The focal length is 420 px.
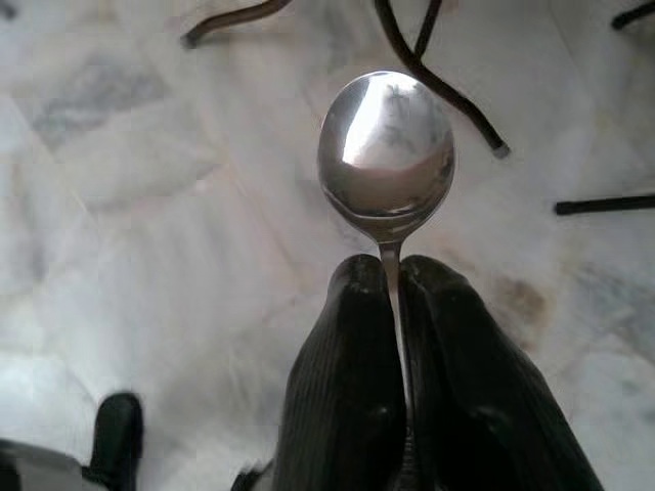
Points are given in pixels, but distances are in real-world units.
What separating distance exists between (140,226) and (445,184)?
0.700 meters

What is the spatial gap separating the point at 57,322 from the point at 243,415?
34.2cm

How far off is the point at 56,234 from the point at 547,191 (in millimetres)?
916

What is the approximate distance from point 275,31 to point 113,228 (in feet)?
1.663

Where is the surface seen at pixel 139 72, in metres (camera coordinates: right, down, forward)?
(-0.364, -0.325, 0.812)

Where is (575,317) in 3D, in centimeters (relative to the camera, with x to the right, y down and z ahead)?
(43.4, 13.9, 70.5)

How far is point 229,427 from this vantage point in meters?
0.632

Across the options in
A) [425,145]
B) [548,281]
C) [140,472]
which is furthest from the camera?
[548,281]

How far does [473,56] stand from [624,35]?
0.328 meters

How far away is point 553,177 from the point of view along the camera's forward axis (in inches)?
32.48

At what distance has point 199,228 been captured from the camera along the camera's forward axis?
0.714 metres

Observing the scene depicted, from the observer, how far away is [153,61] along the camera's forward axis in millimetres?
820

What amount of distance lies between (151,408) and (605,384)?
2.397ft

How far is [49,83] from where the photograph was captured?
0.807 m

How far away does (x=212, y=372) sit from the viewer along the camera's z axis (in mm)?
652

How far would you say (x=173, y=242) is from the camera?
708mm

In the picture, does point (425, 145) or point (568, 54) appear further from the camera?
point (568, 54)

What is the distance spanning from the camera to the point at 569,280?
73.5cm

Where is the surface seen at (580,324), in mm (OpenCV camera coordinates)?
(440, 151, 701)

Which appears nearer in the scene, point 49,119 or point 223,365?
point 223,365

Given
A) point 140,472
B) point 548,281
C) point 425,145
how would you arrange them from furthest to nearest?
point 548,281, point 140,472, point 425,145

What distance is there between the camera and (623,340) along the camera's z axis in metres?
0.691

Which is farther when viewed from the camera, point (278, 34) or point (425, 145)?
point (278, 34)
